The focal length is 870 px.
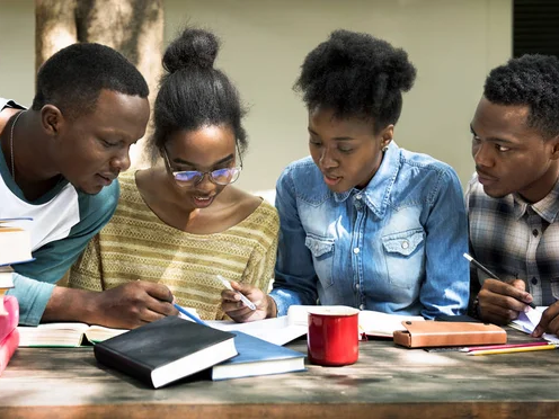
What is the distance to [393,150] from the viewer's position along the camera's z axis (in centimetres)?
327

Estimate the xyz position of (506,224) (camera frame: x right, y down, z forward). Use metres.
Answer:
(0.88, 0.06, 3.37)

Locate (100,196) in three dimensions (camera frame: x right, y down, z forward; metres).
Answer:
(-0.63, -0.05, 3.05)

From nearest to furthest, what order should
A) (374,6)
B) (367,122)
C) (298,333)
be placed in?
1. (298,333)
2. (367,122)
3. (374,6)

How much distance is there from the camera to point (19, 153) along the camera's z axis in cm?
279

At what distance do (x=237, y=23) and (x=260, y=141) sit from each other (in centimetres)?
95

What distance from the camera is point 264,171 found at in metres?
7.04

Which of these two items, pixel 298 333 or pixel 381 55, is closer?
pixel 298 333

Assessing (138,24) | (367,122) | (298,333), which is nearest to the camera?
(298,333)

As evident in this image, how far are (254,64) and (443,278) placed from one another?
13.7ft

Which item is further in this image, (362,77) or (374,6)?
(374,6)

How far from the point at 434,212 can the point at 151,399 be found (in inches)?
60.5

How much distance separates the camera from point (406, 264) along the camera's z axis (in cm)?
316

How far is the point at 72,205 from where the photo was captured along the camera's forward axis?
293cm

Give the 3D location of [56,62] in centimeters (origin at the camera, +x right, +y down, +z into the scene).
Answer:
(-71, -47, 278)

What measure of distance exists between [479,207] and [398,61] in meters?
0.72

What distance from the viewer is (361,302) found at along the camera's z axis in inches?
128

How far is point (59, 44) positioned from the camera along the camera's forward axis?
4014 millimetres

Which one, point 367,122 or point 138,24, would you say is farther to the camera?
point 138,24

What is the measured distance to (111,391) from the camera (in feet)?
6.43

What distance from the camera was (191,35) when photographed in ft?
10.5

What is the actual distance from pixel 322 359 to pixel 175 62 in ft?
4.87

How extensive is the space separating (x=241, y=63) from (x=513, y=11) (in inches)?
89.8
